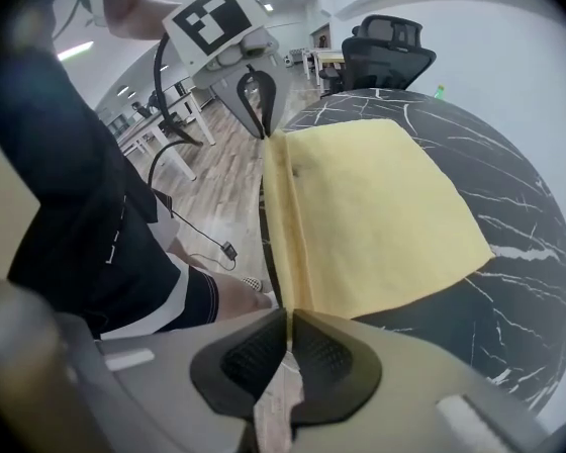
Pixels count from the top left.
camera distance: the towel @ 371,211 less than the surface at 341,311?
No
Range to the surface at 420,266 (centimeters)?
Roughly 10.0 cm
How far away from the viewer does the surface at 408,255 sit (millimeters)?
Roughly 108 mm
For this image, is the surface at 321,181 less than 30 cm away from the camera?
Yes
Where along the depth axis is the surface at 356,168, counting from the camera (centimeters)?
Roughly 16.8 cm
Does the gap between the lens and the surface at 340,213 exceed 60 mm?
Yes
